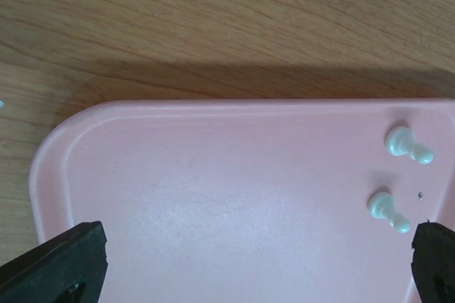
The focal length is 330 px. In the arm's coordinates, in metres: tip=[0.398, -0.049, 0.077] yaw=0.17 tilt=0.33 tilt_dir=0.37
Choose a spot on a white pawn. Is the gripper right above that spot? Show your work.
White pawn: pixel (400, 143)
Where the gripper would land: (216, 153)
Error right in the picture ~ 0.094 m
Error up in the picture ~ -0.006 m (measured in the arm's xy plane; from this camera angle, the point appears above the landing spot)
Picture right, in the arm's axes = (cos(yaw), sin(yaw)) = (cos(0.17), sin(0.17)) = (0.986, 0.169)
Picture up, in the arm's axes = (-sin(yaw), cos(yaw)) = (-0.169, 0.986)
Move = error right * picture right + error up * picture up = 0.094 * (0.986, 0.169) + (-0.006) * (-0.169, 0.986) = (0.094, 0.010) m
Target = tip + move = (0.398, -0.049) + (0.094, 0.010) = (0.492, -0.039) m
Distance to move = sqrt(0.094**2 + 0.010**2) = 0.095 m
Lined up (within 0.02 m)? 0.095 >= 0.02, so no
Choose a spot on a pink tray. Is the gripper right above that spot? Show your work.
Pink tray: pixel (229, 202)
Where the gripper would land: (216, 153)
Error right in the picture ~ 0.004 m
Error up in the picture ~ -0.028 m
Picture right, in the arm's axes = (cos(yaw), sin(yaw)) = (cos(0.17), sin(0.17)) = (0.986, 0.169)
Picture up, in the arm's axes = (-sin(yaw), cos(yaw)) = (-0.169, 0.986)
Move = error right * picture right + error up * picture up = 0.004 * (0.986, 0.169) + (-0.028) * (-0.169, 0.986) = (0.009, -0.027) m
Target = tip + move = (0.398, -0.049) + (0.009, -0.027) = (0.407, -0.076) m
Distance to move = sqrt(0.009**2 + (-0.027)**2) = 0.028 m
Lined up (within 0.02 m)? 0.028 >= 0.02, so no
